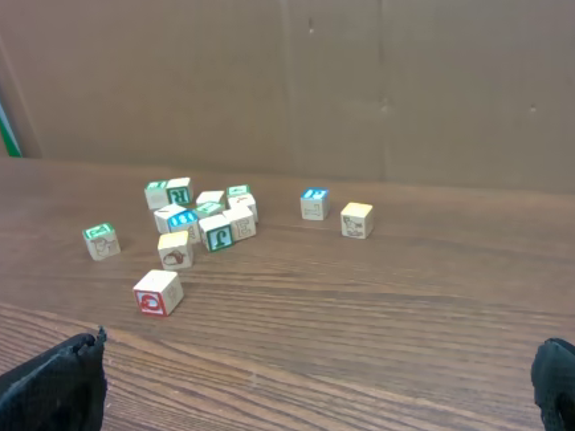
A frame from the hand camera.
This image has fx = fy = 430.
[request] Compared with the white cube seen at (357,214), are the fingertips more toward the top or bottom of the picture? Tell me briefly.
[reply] The fingertips are nearer the bottom of the picture than the white cube seen at (357,214).
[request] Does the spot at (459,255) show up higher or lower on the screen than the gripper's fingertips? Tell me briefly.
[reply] In the photo, the spot at (459,255) appears higher than the gripper's fingertips.
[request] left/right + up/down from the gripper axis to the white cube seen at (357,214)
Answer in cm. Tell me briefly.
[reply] You'd move 3.0 cm to the right and 14.7 cm down.
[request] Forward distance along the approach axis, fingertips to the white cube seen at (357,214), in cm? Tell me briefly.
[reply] 37.0 cm.
